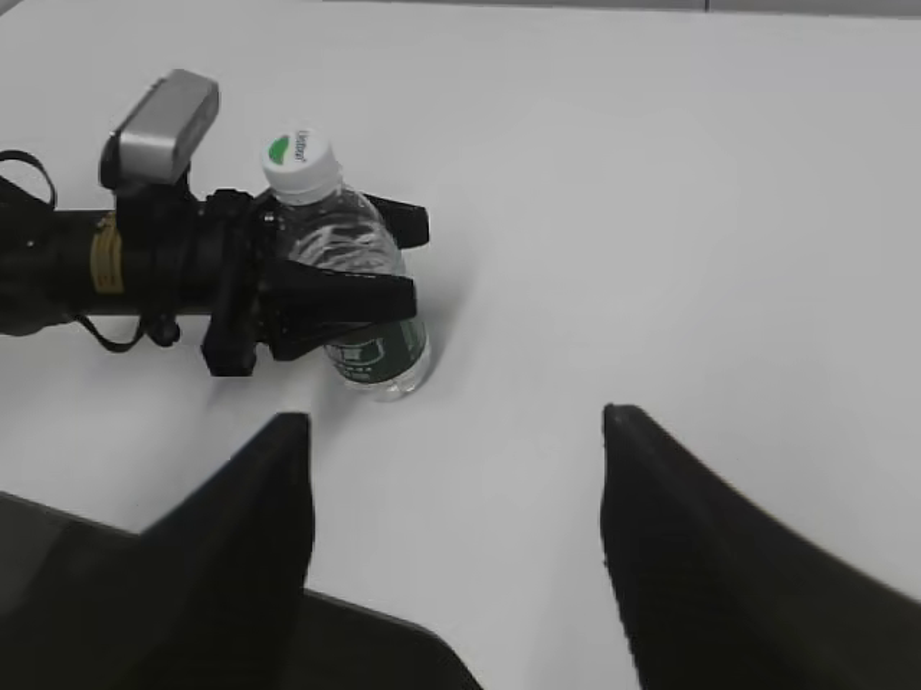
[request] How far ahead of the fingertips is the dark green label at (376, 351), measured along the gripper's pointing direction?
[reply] approximately 235mm
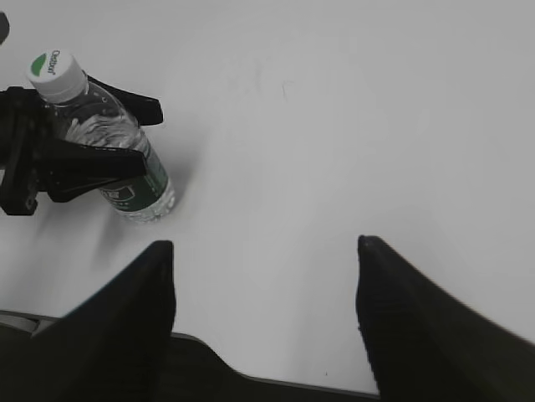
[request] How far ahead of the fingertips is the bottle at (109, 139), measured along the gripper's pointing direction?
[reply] approximately 216mm
